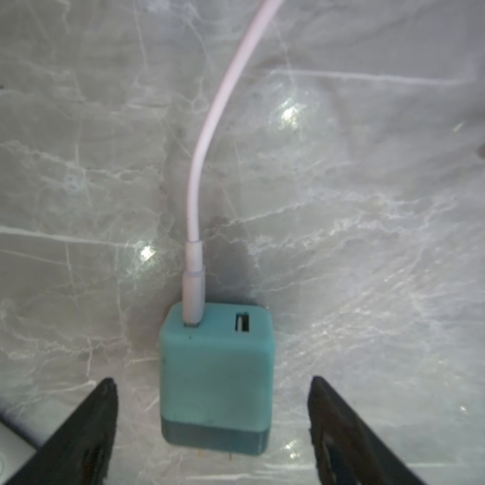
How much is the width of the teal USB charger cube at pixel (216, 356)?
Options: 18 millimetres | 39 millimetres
39 millimetres
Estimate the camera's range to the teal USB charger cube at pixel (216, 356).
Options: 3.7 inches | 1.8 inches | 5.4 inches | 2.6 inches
3.7 inches
